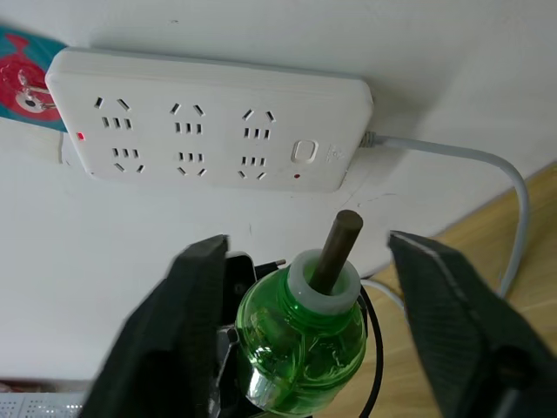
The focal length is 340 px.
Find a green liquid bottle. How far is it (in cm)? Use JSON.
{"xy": [300, 335], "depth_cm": 10.1}
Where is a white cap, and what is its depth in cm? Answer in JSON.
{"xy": [333, 304], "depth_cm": 9.7}
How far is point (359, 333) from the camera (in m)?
0.107
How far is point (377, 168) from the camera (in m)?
0.313
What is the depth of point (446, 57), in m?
0.221
